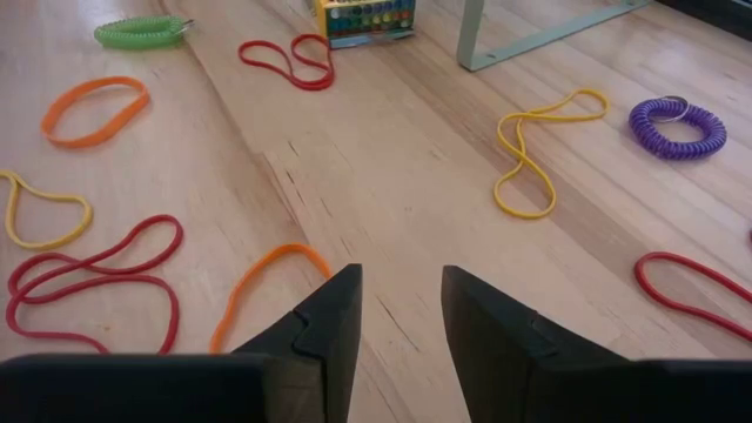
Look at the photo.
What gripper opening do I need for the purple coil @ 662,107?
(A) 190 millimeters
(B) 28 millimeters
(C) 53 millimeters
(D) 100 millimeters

(C) 53 millimeters

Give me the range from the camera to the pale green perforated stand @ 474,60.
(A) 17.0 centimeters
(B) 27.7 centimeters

(B) 27.7 centimeters

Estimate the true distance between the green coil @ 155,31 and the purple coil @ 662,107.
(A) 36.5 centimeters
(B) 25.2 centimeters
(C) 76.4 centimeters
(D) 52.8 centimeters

(A) 36.5 centimeters

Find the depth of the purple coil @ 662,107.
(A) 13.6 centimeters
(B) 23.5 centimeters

(B) 23.5 centimeters

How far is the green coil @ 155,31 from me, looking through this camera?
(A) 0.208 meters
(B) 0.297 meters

(B) 0.297 meters

